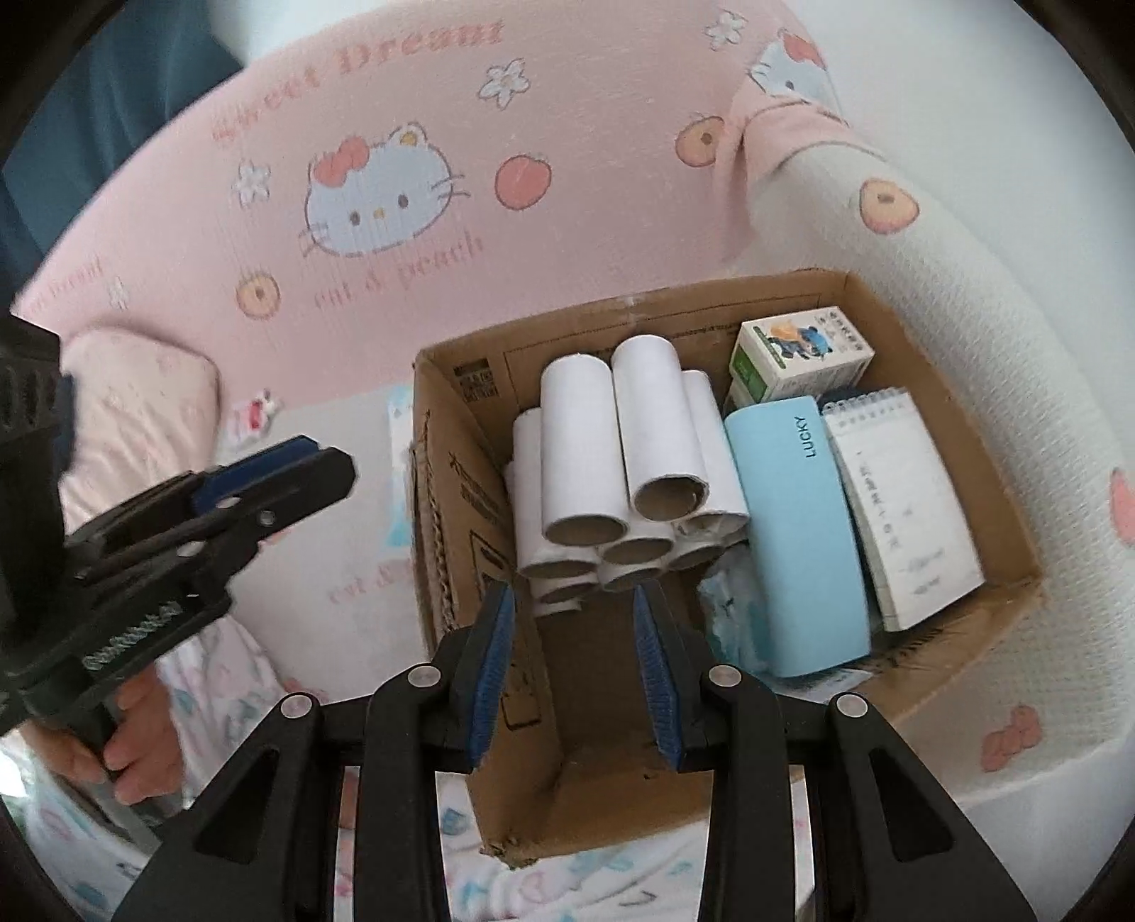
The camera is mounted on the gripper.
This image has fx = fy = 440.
- Which direction, right or left as seen in the image, should the white roll seen at (581, 450) be nudged to get it closer to the blue notebook seen at (801, 539)?
- right
- Does a leftward nudge carry the blue notebook seen at (801, 539) toward the centre or away from the centre of the image?
- toward the centre
